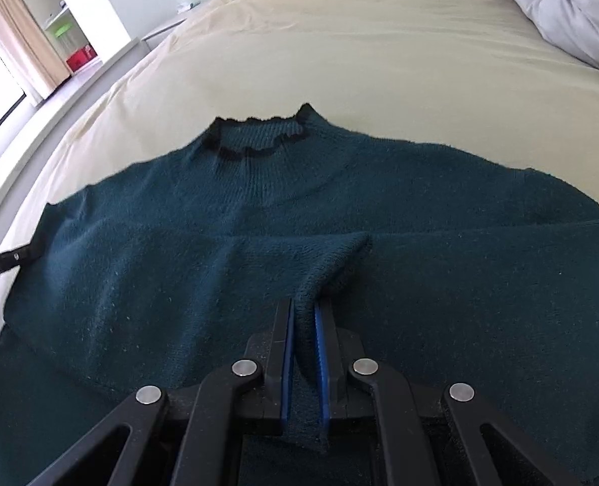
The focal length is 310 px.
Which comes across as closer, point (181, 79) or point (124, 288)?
point (124, 288)

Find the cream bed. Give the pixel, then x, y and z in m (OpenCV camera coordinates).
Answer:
(362, 56), at (0.063, -0.187, 0.269)

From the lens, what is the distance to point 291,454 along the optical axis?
0.111 metres

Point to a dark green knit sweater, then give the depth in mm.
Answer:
[161, 281], 173 mm

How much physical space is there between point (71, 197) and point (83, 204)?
0.120 ft

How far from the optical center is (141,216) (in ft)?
0.715

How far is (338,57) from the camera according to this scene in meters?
0.279

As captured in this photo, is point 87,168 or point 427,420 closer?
point 427,420

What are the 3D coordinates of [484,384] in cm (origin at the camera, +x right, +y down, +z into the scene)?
(7.5, 5.9, 10.3)

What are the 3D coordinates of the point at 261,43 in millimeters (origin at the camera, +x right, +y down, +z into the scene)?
(-53, -269, 359)

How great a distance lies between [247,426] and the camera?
0.067 metres

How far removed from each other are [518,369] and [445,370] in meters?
0.034

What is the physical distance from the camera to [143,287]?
0.569ft

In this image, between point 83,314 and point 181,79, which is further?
point 181,79

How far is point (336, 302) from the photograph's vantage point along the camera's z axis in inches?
5.60

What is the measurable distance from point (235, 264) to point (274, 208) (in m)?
0.044

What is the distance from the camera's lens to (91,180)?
0.293m

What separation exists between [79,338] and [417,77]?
12.96 inches

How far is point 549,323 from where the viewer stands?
0.103m
